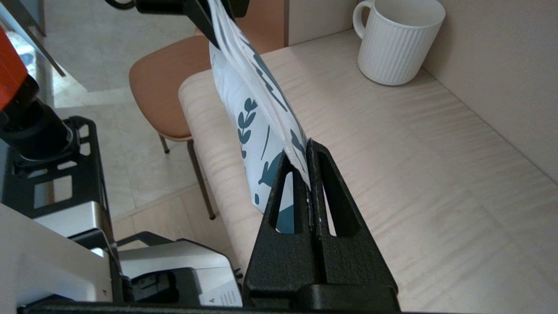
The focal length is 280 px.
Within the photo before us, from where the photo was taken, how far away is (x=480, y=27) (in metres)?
0.343

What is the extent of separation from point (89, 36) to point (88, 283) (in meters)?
2.235

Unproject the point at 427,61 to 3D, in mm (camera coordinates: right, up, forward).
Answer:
(225, 146, 429)

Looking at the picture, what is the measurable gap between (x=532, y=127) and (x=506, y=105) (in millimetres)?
38

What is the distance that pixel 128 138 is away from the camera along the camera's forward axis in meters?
1.437

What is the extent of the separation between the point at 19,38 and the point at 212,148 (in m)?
2.284

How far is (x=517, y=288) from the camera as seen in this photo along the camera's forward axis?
24.7 cm

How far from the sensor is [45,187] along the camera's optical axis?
1.643 feet

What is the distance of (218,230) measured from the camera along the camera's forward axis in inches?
44.88

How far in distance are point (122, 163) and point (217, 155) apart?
3.950ft

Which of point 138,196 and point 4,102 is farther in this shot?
point 138,196

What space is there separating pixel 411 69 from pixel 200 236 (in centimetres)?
99.3

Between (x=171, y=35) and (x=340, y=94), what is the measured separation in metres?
1.954

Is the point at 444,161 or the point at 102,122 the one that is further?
the point at 102,122

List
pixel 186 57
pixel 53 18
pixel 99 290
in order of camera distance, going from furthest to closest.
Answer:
pixel 53 18
pixel 186 57
pixel 99 290

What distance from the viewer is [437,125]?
0.373 metres

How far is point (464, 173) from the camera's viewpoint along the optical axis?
32.7 cm

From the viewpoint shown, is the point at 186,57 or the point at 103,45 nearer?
the point at 186,57

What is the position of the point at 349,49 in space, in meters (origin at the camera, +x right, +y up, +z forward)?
(0.113, 0.177, 0.466)

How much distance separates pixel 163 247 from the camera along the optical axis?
81.7 centimetres

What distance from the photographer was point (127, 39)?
1.972 meters

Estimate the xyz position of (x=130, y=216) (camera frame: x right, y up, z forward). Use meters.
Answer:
(-0.635, -0.252, 1.175)

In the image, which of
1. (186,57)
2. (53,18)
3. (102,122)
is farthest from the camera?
(53,18)
